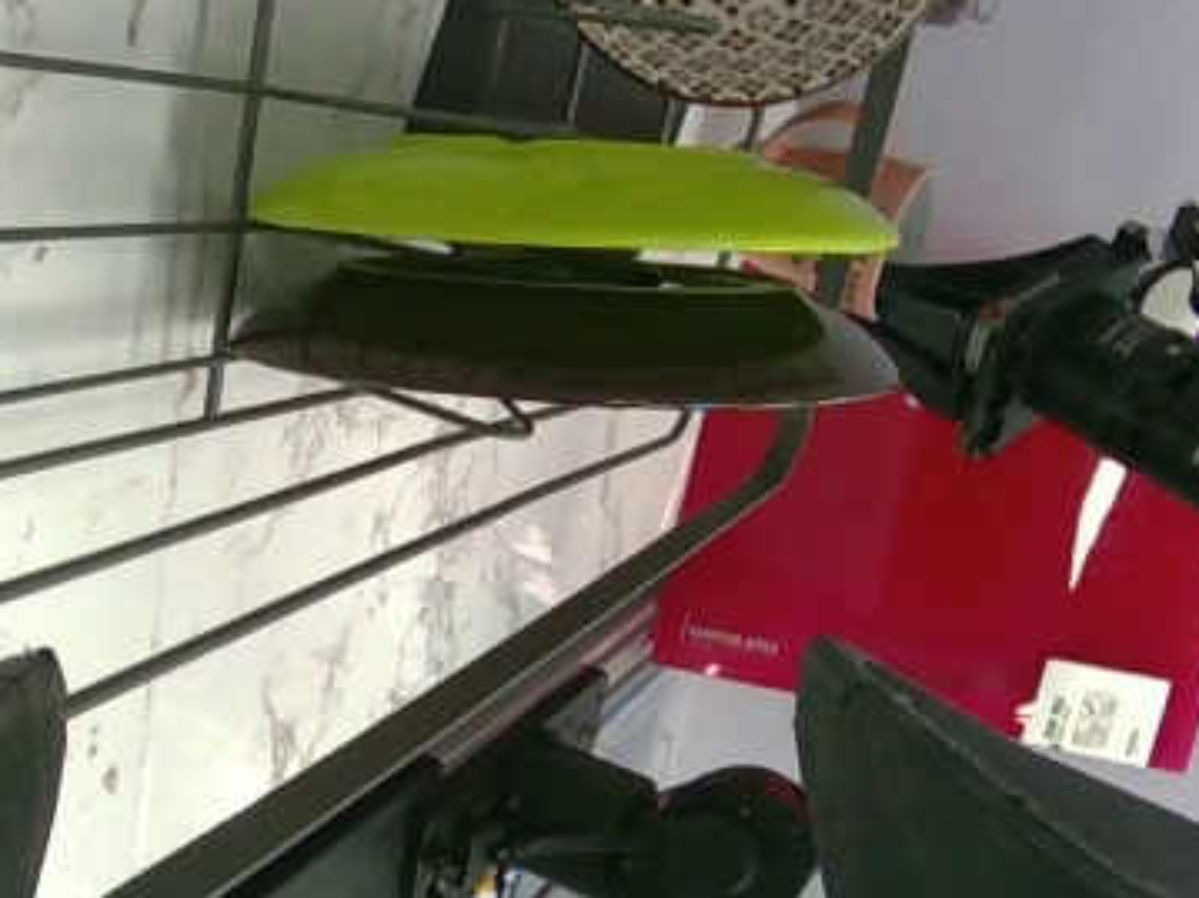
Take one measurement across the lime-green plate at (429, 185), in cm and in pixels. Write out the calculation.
True size ≈ 12.6 cm
Edges: (279, 182), (870, 205)
Size in pixels = sqrt((870 - 279)^2 + (205 - 182)^2) = 591 px
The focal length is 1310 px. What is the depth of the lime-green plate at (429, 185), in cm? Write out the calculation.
Distance = focal length * true size / size in pixels = 1310 * 12.6 / 591 = 27.9 cm
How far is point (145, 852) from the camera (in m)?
0.378
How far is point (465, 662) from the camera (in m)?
0.549
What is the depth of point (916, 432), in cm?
73.4
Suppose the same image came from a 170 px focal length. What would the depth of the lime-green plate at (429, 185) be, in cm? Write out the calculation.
Distance = focal length * true size / size in pixels = 170 * 12.6 / 591 = 3.6 cm
